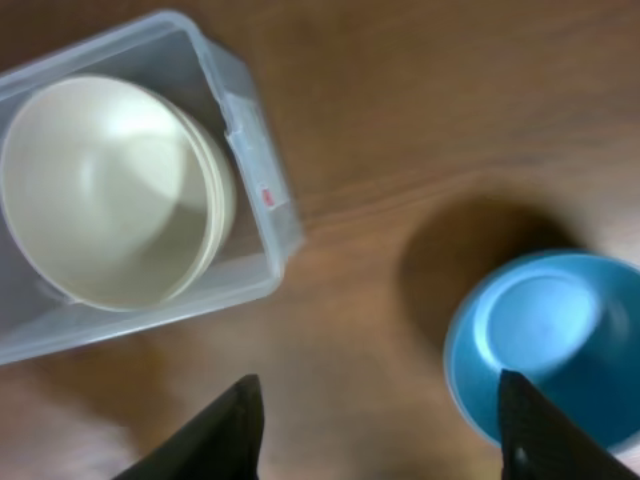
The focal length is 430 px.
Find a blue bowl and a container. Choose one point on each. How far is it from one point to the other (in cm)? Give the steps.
Blue bowl: at (570, 320), depth ≈ 37.0 cm
Container: at (16, 322), depth ≈ 41.9 cm
Gap in the image plane ≈ 51.8 cm
Depth gap = 41.9 - 37.0 = 4.9 cm
Distance = √(gap in the image plane² + depth gap²) = √(51.8² + 4.9²) = 52.0 cm
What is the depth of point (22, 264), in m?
0.43
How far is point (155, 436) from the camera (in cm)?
46.1
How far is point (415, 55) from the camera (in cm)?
34.0
